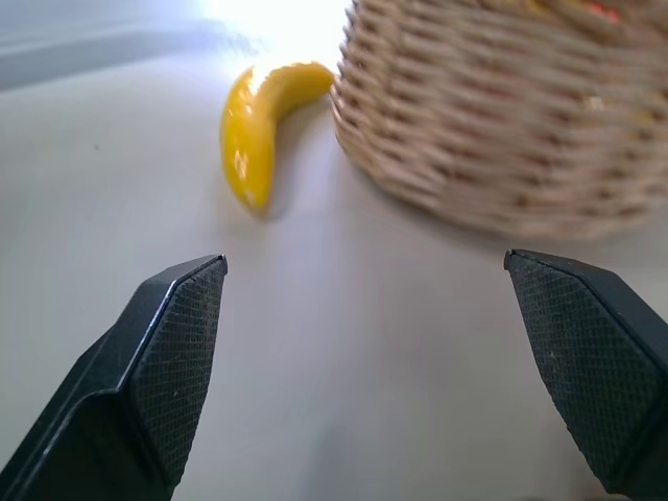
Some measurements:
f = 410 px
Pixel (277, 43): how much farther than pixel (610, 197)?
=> About 19.6 cm further away.
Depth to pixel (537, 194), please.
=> Estimated at 18.1 cm.
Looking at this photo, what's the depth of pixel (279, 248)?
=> It's roughly 19.5 cm from the lens.
